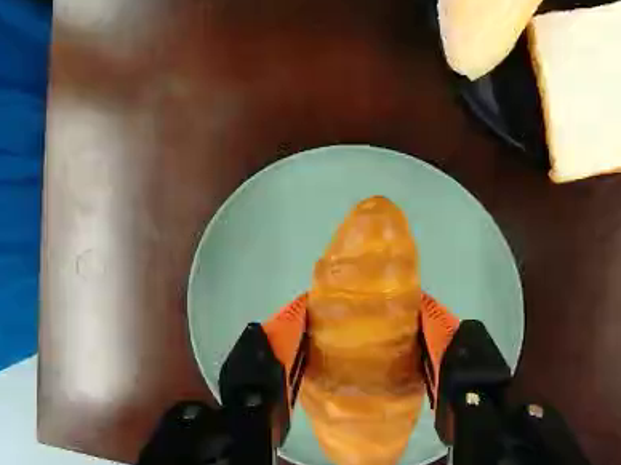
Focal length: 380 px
Estimate the distance from the camera to the croissant. Reply in plain English. It's roughly 16.1 centimetres from the lens.
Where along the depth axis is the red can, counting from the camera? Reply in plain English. The camera can't see the red can from here.
Point to a green plate, then give the depth in cm. x=252, y=240, 31.5 centimetres
Roughly how far is point x=194, y=139 from the black plate at x=501, y=111 in the actual scene? Reply in plain English. Somewhere around 24.1 centimetres.
Need depth of the dining table at x=138, y=240 from the camera. Reply in plain English. About 34.7 centimetres.
